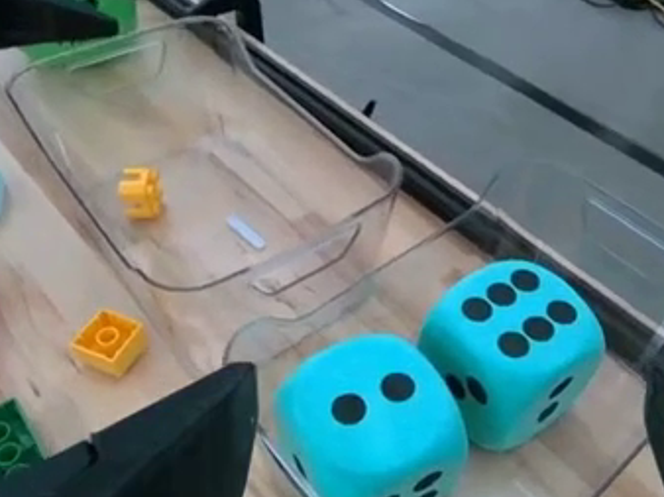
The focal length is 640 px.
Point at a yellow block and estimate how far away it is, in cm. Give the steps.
Position in the image: (109, 344)
Endpoints: (83, 328), (137, 355)
Size in pixels = √((137 − 83)² + (355 − 328)²) = 60 px
Physical size ≈ 3.9 cm
Distance = focal length × physical size / size in pixels = 640 × 3.9 / 60 = 41.6 cm
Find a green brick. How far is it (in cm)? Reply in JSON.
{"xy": [4, 448], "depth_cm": 35.0}
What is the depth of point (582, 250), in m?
0.434
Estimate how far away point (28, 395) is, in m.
0.395
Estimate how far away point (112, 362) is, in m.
0.391
